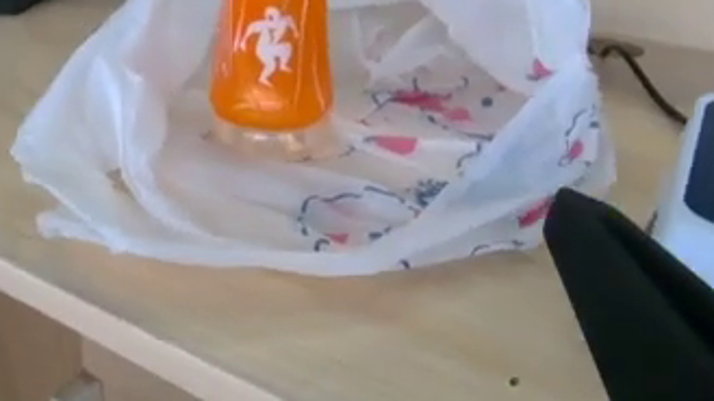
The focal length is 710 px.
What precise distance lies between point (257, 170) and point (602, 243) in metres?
0.27

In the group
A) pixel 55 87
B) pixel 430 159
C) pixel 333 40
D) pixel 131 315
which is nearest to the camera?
pixel 131 315

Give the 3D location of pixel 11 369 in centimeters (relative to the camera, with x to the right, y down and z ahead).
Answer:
(-54.4, 26.8, 104.8)

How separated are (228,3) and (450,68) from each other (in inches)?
7.27

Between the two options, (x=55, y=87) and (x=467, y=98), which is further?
(x=467, y=98)

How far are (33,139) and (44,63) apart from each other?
22.1cm

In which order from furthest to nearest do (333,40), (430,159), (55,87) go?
(333,40), (430,159), (55,87)

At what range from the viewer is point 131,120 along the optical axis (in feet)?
1.06

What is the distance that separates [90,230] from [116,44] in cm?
13.7

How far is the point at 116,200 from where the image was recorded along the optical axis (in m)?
0.30

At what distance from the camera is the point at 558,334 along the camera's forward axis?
0.944 feet

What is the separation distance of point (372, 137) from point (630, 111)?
0.601ft

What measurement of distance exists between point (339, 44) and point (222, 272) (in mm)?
263

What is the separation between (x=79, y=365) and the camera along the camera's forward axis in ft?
3.86

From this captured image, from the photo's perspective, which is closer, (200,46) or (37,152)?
(37,152)

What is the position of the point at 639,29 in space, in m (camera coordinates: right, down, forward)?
(0.221, -0.136, 0.629)

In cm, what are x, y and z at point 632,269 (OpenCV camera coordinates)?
(3.9, 1.0, 11.1)

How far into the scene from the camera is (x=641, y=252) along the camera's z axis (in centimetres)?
11.4

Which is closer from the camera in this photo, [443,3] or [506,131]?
[506,131]

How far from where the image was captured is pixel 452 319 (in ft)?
0.95

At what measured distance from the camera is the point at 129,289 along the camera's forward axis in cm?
28.4

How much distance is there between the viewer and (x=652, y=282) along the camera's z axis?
0.11 meters

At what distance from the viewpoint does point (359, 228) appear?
330 mm
